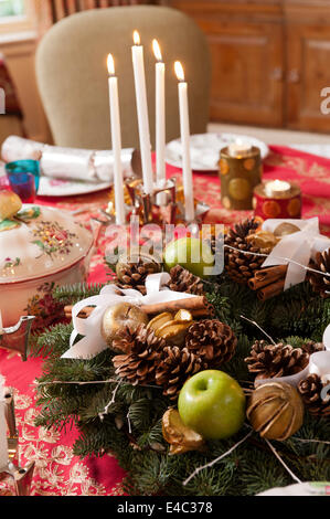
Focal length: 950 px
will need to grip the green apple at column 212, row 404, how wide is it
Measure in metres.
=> about 0.07 meters
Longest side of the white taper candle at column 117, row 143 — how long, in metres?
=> about 0.25 meters
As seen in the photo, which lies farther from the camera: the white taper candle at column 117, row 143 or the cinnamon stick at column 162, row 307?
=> the white taper candle
